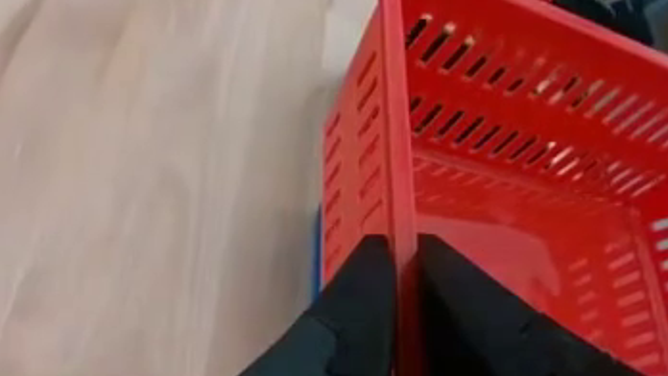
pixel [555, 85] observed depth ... 18 centimetres
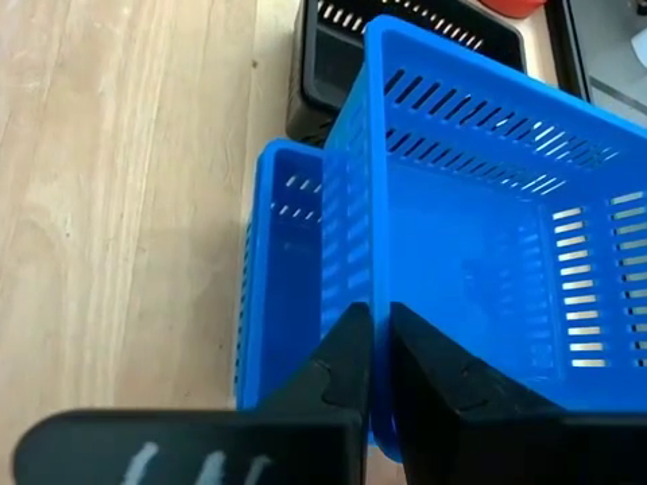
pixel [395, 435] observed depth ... 9 centimetres
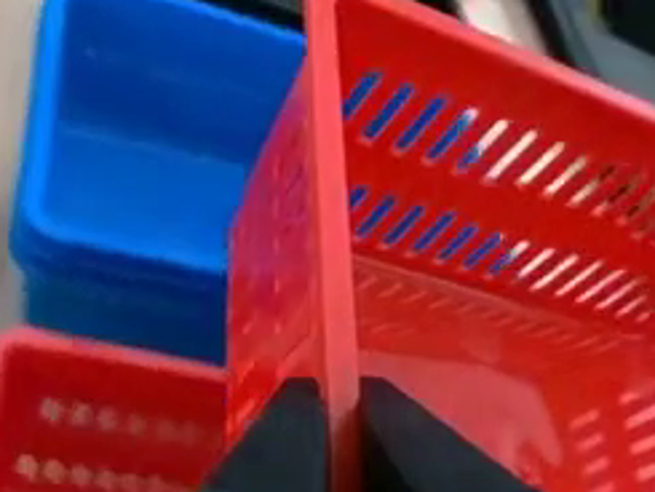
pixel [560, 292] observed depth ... 20 centimetres
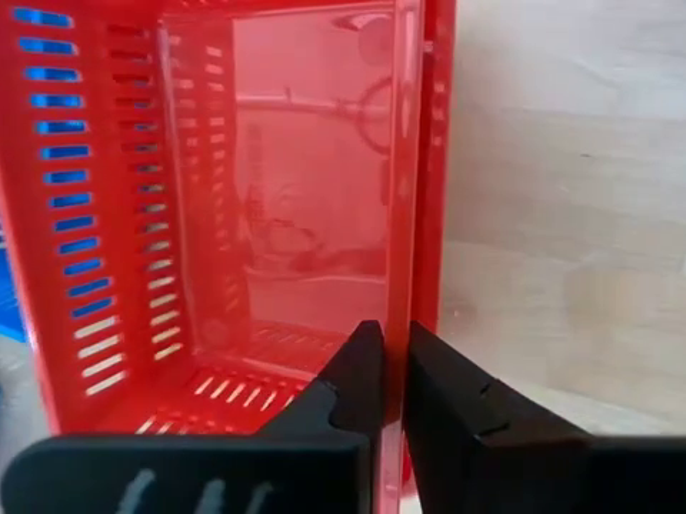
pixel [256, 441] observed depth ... 3 centimetres
